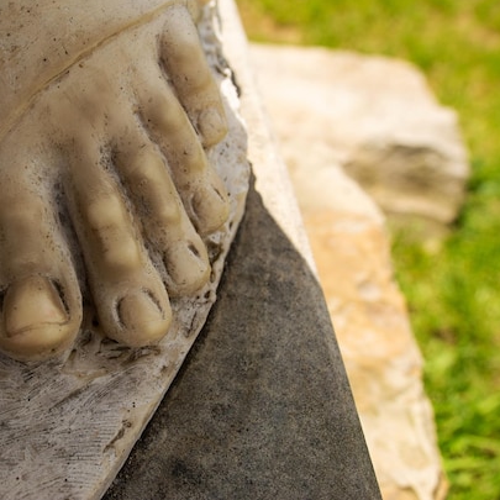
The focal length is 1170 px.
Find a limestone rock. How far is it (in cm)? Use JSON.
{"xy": [369, 126], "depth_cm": 68.5}
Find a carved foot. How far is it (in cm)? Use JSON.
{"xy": [101, 195], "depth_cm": 35.2}
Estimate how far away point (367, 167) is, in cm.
69.0
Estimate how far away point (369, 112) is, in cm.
69.5
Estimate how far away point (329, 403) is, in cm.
39.5
